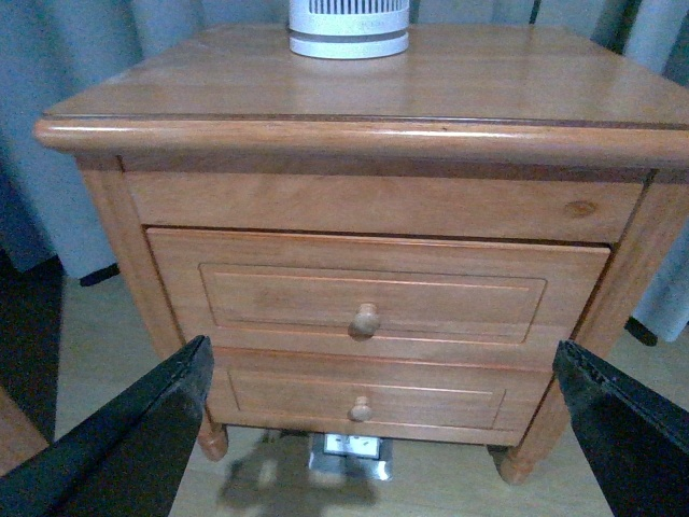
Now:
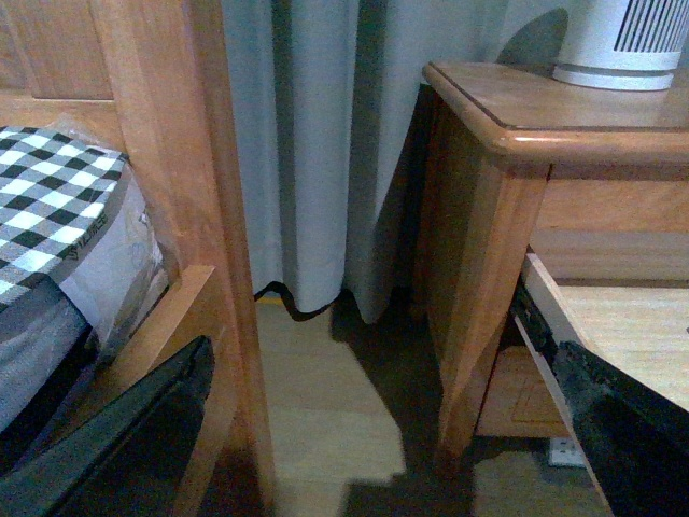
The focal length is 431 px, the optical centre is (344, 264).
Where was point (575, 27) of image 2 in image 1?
out of view
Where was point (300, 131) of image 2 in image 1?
hidden
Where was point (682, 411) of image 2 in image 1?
on the gripper
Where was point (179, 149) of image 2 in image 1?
out of view
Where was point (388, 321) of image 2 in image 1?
hidden
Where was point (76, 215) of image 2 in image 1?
out of view
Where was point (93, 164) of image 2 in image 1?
out of view
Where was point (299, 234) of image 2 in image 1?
hidden
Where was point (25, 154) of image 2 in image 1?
out of view
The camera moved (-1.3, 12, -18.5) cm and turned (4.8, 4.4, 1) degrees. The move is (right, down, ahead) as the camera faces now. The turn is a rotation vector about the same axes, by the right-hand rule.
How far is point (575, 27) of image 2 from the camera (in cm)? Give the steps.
Same point in image 1: out of view, so can't triangulate
Depth by eye ≈ 50.8 cm
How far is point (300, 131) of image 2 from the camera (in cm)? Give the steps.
Same point in image 1: hidden, so can't triangulate
Depth by eye ≈ 68.5 cm
